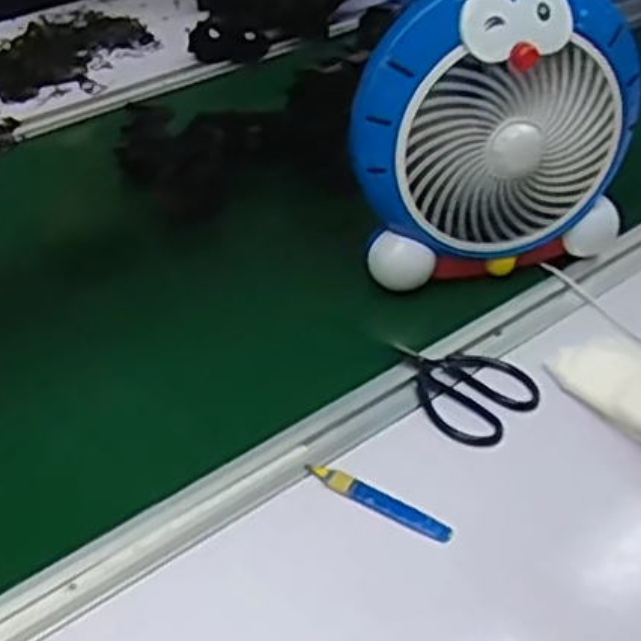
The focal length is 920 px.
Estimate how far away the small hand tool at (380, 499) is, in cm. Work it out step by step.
Edge pixels: (308, 466), (451, 537)
Real span across the line of sight ≈ 10.3 cm
Span in the image = sqrt((451 - 308)^2 + (537 - 466)^2) = 160 px
Depth = focal length * real span / span in the image = 920 * 10.3 / 160 = 59.2 cm
